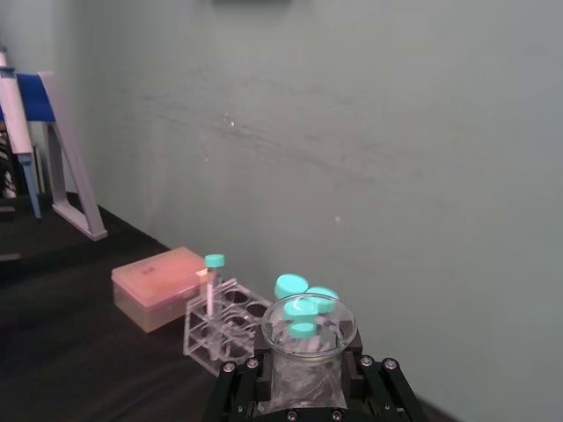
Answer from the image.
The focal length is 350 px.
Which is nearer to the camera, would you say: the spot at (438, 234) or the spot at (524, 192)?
the spot at (524, 192)
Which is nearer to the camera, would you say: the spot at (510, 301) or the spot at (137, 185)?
the spot at (510, 301)
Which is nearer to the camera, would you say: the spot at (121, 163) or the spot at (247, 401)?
the spot at (247, 401)
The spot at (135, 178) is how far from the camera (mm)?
1154 millimetres
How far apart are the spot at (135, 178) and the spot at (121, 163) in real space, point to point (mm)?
89 millimetres
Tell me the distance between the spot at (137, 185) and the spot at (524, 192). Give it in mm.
1061 millimetres
